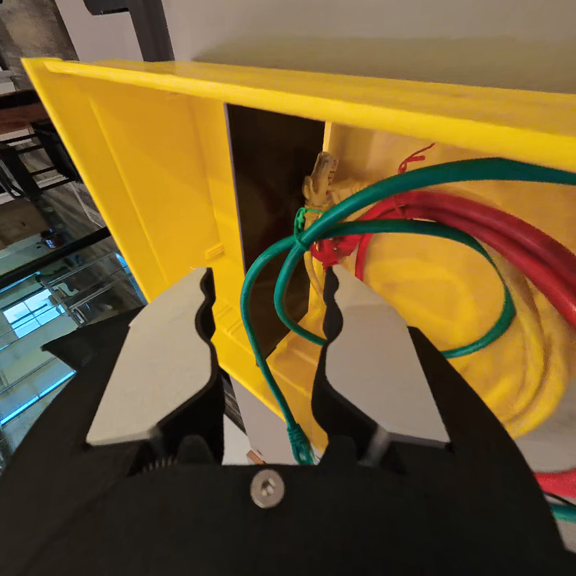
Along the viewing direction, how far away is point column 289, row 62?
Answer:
16.8 cm
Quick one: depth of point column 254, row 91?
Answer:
7.3 cm
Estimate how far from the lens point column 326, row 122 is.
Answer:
16.8 cm
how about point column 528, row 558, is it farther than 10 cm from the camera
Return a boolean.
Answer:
false
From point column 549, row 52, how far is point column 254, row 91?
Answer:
11.5 cm
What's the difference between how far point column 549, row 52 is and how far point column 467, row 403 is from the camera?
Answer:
4.1 cm
